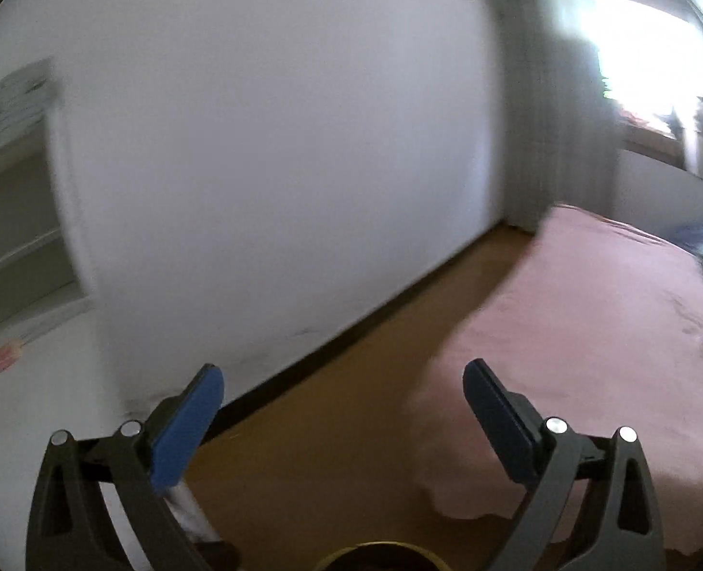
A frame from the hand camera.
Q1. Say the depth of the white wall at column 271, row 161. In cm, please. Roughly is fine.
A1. about 69 cm

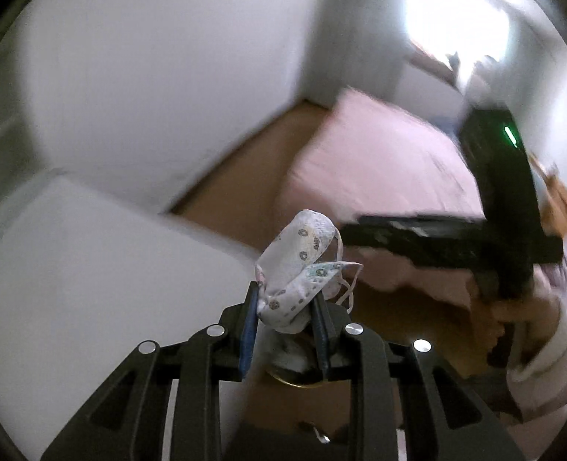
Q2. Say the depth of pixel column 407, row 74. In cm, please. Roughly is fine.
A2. about 174 cm

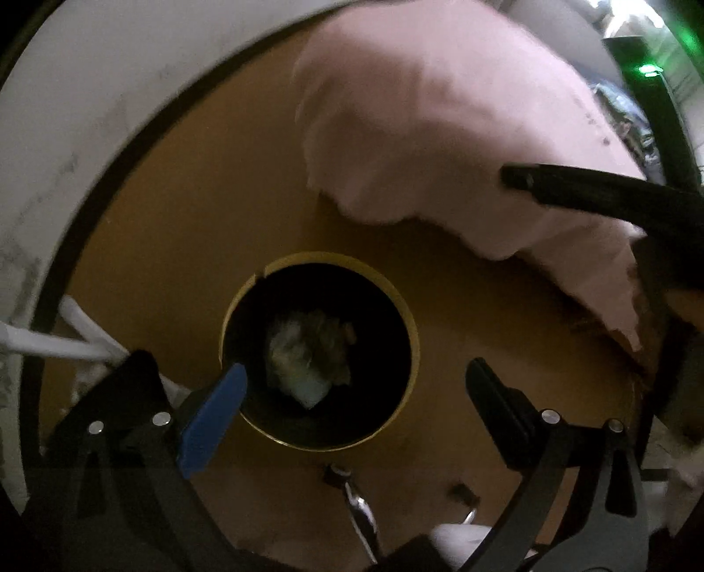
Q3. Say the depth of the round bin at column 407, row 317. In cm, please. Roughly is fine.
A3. about 36 cm

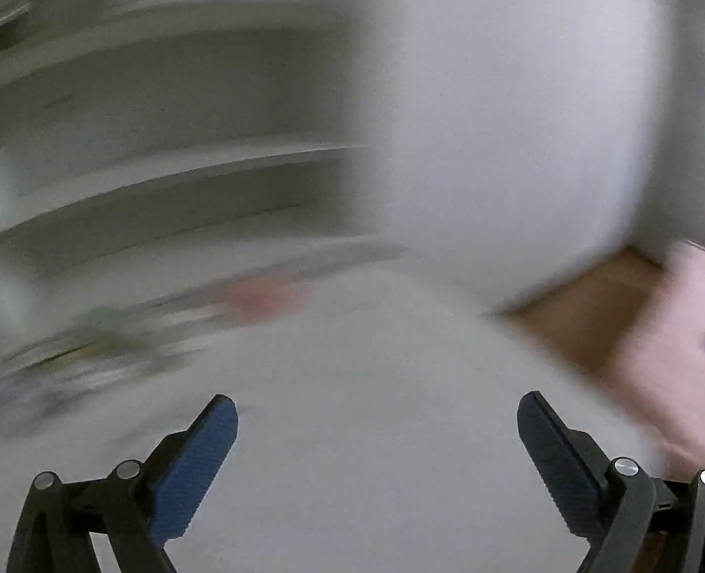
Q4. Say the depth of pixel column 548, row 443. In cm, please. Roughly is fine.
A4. about 8 cm

